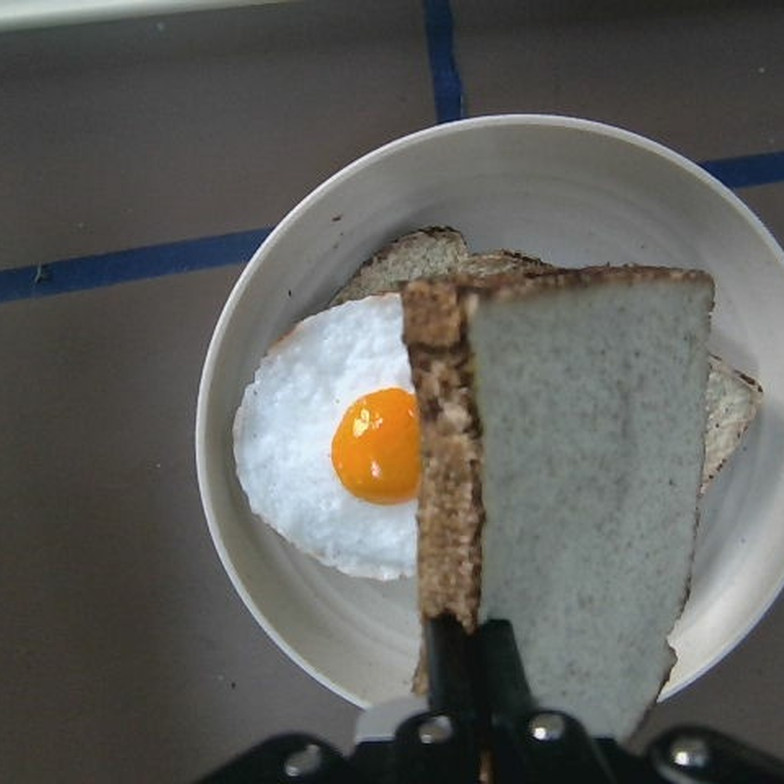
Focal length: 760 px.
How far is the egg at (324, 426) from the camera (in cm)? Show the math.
Actual span ≈ 7.9 cm
Edges: (319, 314), (332, 565)
Apparent span = √((332 - 319)² + (565 - 314)²) = 251 px
Distance from the camera = focal length × actual span / apparent span = 760 × 7.9 / 251 = 23.9 cm
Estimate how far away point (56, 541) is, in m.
0.258
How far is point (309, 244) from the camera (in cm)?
22.8
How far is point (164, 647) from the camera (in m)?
0.267
